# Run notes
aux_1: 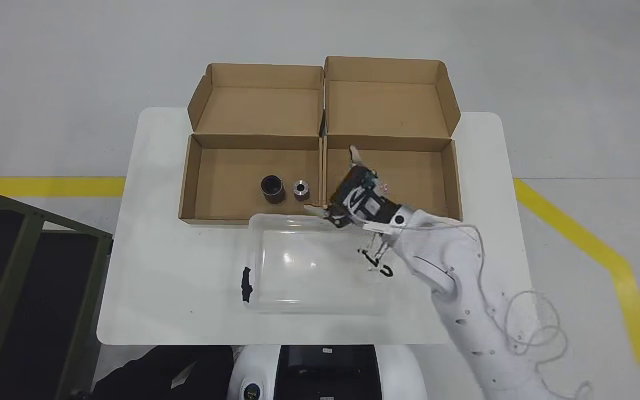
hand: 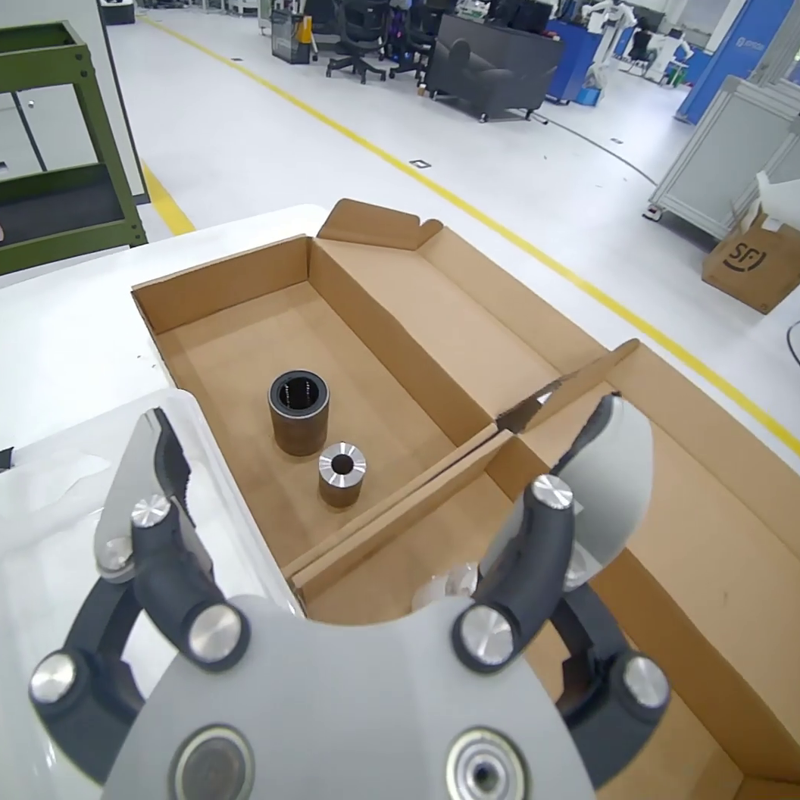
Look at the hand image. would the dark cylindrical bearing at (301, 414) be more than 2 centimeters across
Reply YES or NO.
YES
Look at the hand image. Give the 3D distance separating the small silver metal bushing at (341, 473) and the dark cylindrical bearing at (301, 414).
about 6.2 centimeters
